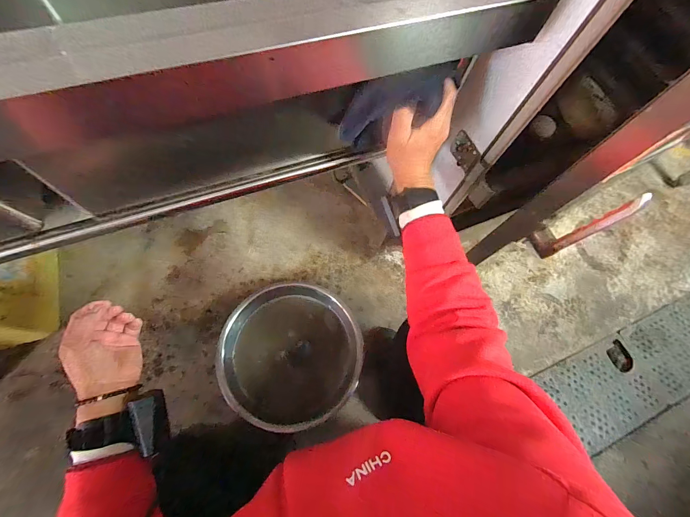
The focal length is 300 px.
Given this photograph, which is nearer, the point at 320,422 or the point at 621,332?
the point at 320,422

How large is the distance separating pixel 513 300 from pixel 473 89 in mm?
739

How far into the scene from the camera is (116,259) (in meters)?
0.932

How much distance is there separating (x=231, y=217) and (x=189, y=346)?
42.2 centimetres

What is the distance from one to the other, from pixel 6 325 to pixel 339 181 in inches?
39.19

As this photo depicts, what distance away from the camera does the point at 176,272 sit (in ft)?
3.112

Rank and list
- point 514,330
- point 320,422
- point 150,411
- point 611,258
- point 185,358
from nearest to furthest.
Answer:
1. point 150,411
2. point 320,422
3. point 185,358
4. point 514,330
5. point 611,258

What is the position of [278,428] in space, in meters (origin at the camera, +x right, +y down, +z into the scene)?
(-0.162, 0.417, 0.738)

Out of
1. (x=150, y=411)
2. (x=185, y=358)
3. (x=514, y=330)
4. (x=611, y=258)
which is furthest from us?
(x=611, y=258)

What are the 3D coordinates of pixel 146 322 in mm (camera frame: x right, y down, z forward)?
(-582, 187, 882)

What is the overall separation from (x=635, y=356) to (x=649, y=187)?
0.664 m

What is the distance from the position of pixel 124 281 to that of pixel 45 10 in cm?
65.9

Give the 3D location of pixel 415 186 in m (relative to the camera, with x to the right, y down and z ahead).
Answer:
(0.097, -0.100, 0.418)

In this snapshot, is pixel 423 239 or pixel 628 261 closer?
pixel 423 239

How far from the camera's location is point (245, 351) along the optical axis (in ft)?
2.640

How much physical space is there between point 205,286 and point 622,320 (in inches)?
54.00

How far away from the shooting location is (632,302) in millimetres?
1026

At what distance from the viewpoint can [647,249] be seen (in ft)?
3.685

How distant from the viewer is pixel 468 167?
0.568 m

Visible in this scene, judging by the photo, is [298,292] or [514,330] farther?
[514,330]

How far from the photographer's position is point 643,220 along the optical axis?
116.4cm

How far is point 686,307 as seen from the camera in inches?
40.73

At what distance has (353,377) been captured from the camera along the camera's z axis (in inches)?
31.16
